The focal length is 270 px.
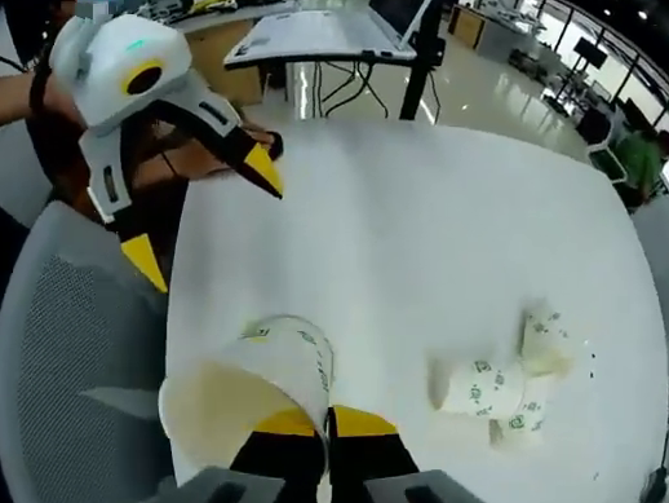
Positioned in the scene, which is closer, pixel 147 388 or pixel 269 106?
pixel 147 388

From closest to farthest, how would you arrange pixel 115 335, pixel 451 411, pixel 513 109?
pixel 451 411 < pixel 115 335 < pixel 513 109

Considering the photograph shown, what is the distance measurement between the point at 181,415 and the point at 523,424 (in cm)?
29.6

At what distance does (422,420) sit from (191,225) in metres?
0.36

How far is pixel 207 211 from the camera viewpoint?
33.4cm

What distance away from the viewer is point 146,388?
0.26 metres

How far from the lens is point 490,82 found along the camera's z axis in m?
2.44

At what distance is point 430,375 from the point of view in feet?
0.85

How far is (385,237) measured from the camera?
1.095 ft

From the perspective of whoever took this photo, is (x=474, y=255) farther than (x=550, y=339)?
Yes

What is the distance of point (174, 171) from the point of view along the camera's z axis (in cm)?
34.9

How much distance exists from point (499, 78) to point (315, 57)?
3825mm

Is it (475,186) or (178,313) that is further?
(475,186)

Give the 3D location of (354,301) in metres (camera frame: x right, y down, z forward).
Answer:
(0.022, 0.055, 0.291)

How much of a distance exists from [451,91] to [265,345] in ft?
9.22

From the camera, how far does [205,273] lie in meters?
0.29

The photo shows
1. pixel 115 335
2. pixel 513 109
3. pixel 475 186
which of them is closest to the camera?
pixel 115 335

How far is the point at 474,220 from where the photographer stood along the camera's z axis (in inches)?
14.27

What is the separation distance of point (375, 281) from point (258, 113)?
1.72 m

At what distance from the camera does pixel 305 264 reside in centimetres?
30.8

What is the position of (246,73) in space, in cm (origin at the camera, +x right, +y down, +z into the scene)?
(-53.5, -113.6, 137.8)

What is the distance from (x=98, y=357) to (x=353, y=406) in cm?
28.8

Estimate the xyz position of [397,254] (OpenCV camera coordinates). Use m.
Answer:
(0.076, 0.003, 0.324)
